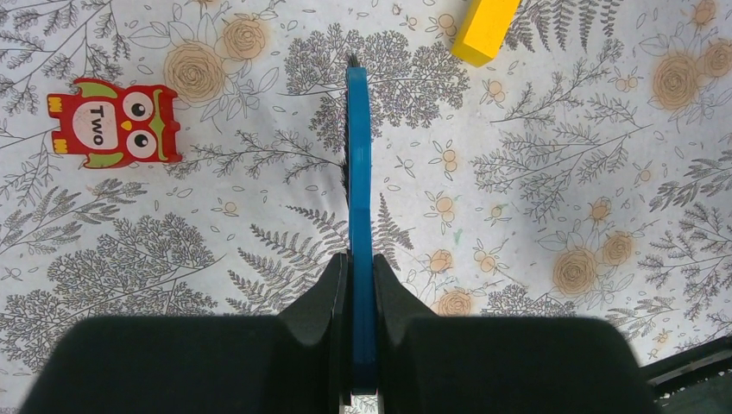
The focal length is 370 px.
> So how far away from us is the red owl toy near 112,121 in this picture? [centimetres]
23.0
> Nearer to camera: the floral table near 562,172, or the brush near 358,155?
brush
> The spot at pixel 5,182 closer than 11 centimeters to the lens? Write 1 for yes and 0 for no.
0
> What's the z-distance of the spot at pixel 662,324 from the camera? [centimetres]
32.5
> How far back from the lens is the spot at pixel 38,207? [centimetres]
24.5
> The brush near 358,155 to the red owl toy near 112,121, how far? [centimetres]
18.2
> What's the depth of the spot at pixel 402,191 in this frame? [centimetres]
27.7
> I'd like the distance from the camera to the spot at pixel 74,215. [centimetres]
24.9
